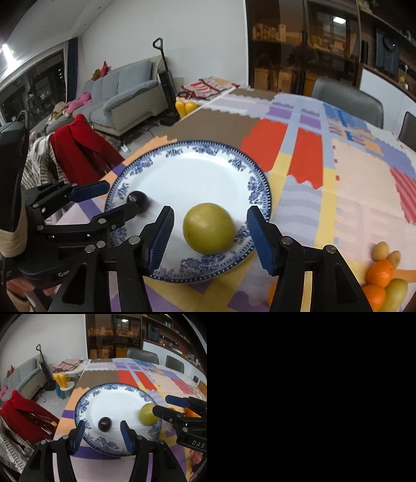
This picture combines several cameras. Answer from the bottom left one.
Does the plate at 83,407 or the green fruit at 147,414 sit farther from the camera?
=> plate
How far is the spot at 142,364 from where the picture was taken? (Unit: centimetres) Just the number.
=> 50.8
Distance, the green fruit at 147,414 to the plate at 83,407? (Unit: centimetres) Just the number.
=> 14.8
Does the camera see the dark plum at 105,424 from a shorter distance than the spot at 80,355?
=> yes
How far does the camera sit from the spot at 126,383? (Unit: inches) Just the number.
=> 11.5
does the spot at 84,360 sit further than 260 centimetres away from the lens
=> no
